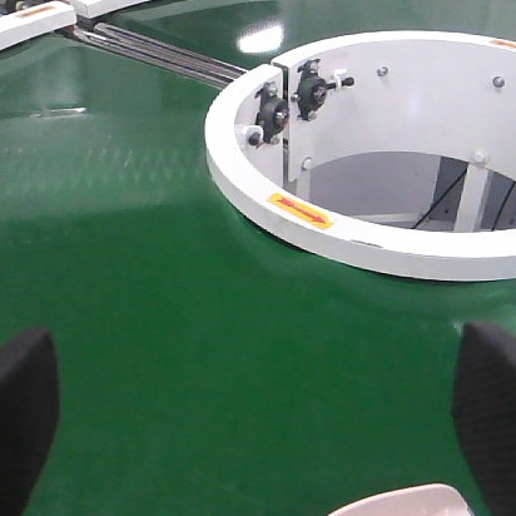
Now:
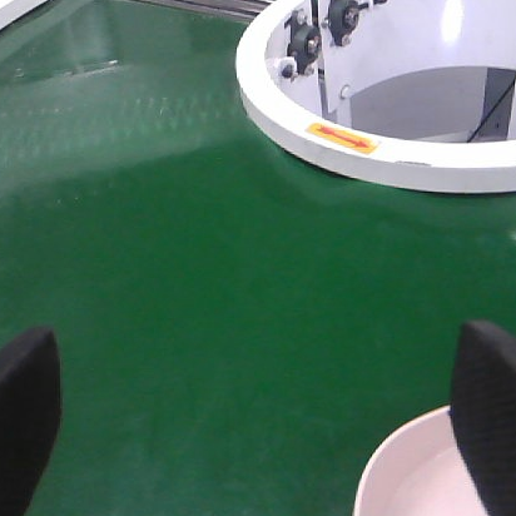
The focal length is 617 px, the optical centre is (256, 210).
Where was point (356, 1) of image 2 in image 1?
[325, 81]
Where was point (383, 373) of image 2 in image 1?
[319, 453]
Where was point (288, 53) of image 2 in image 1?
[256, 121]
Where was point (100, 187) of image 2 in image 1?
[55, 233]
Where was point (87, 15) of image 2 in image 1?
[61, 60]
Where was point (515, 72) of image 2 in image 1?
[466, 163]
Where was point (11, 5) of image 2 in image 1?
out of view
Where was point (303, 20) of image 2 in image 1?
[274, 92]
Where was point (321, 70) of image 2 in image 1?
[286, 141]
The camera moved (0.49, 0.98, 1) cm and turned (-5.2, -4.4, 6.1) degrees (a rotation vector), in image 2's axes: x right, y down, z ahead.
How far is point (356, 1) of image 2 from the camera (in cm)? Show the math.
Match in image 1: (325, 81)
Lens distortion: small
Without the rotation = (325, 81) rotated by (5.2, 4.4, -6.1) degrees = (358, 10)
Parallax in y = 10 − 1 = 9 px, too small to triangulate
Estimated depth ≈ 99.8 cm
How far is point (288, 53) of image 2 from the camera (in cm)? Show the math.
Match in image 1: (256, 121)
Lens distortion: small
Without the rotation = (256, 121) rotated by (5.2, 4.4, -6.1) degrees = (291, 61)
Parallax in y = 61 − 53 = 8 px, too small to triangulate
Estimated depth ≈ 91.8 cm
